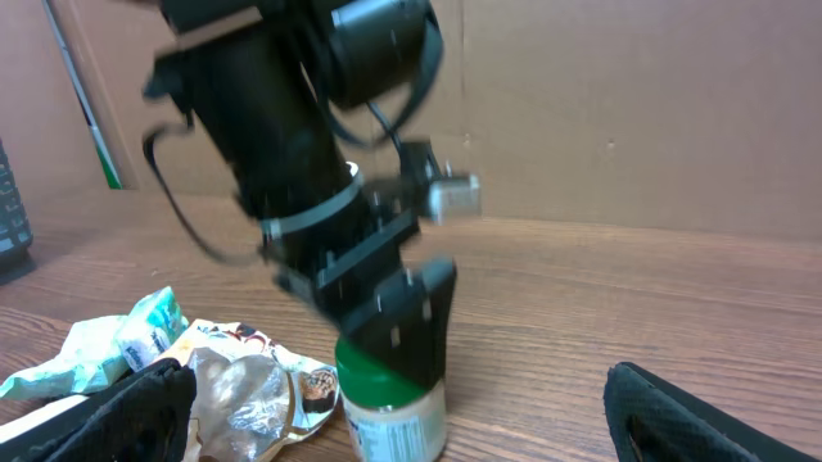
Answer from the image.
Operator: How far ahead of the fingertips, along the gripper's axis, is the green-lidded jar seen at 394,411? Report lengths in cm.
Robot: about 11 centimetres
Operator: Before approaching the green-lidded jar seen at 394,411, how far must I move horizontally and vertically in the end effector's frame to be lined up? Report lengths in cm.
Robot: 1 centimetre to the left; 13 centimetres down
